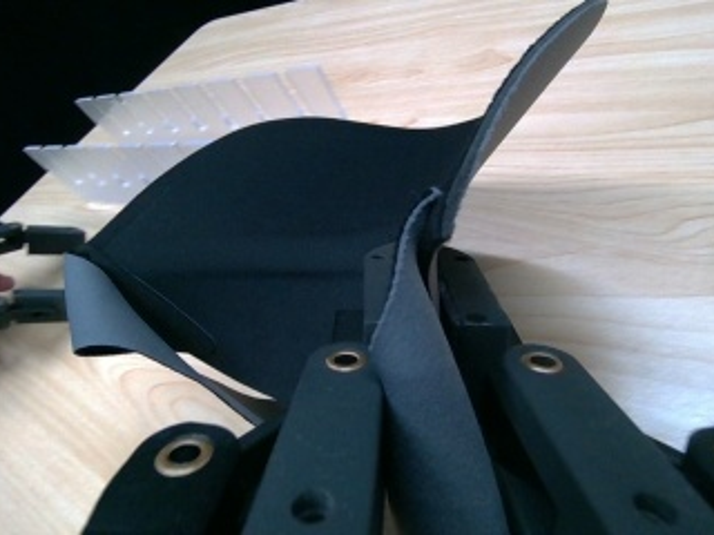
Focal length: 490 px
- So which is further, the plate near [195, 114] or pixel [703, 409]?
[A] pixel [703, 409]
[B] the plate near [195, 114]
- B
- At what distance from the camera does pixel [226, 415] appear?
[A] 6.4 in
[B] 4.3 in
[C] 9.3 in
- C
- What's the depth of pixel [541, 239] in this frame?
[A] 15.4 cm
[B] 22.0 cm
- B
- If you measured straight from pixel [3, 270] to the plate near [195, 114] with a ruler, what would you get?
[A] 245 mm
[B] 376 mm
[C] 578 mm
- A
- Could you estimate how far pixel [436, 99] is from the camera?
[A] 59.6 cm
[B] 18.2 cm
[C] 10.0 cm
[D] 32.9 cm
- D
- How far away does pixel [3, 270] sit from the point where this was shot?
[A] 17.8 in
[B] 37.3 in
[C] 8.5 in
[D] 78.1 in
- A
